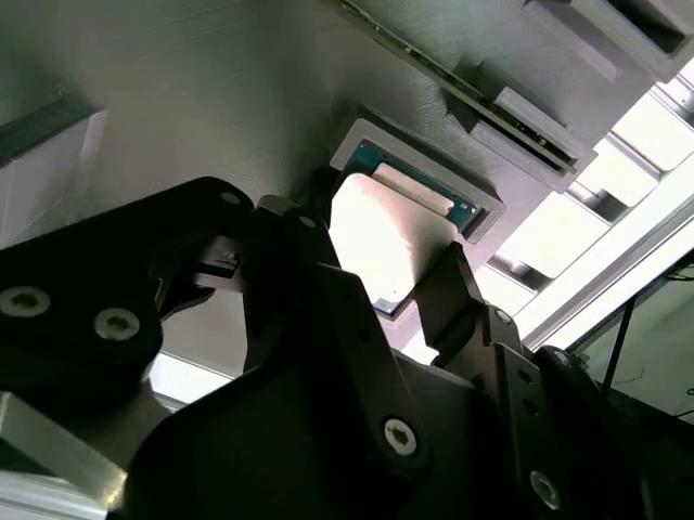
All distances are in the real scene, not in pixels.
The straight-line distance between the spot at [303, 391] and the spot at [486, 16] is 4 inches.
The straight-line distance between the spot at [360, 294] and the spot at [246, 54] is 3 inches.
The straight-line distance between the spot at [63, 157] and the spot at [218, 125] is 2 inches.
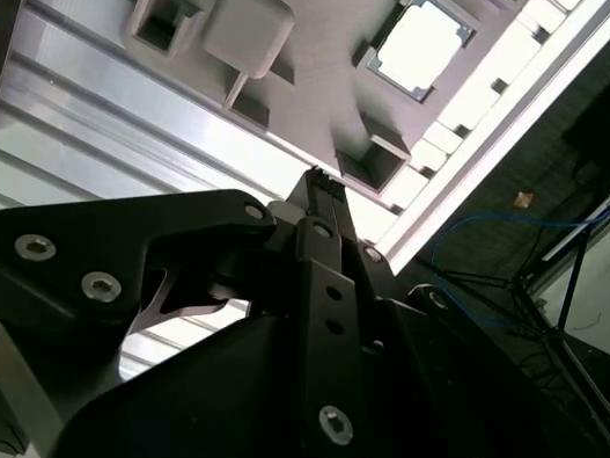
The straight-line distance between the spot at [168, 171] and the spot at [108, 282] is 12 inches.
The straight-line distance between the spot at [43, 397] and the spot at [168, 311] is 2 inches.
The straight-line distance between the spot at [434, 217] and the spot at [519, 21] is 6 inches.
